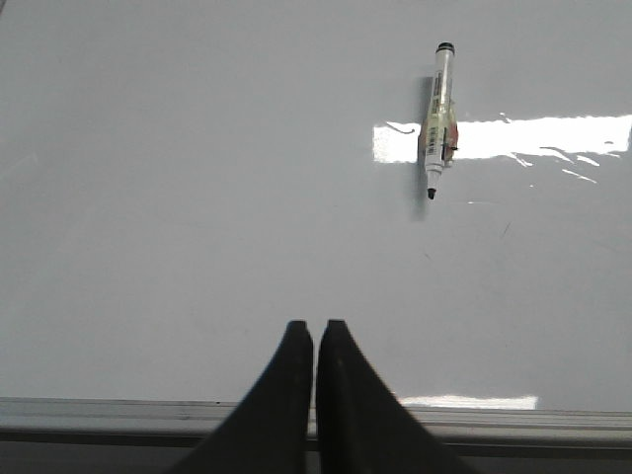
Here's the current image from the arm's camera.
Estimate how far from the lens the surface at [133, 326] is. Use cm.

34.0 cm.

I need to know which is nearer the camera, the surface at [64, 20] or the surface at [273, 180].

The surface at [273, 180].

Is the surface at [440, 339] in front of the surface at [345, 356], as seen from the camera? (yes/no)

No.

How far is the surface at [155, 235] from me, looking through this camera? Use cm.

36.7 cm.

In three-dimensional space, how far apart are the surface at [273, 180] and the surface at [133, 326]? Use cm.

14.7 cm.

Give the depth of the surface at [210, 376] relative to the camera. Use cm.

32.8 cm.

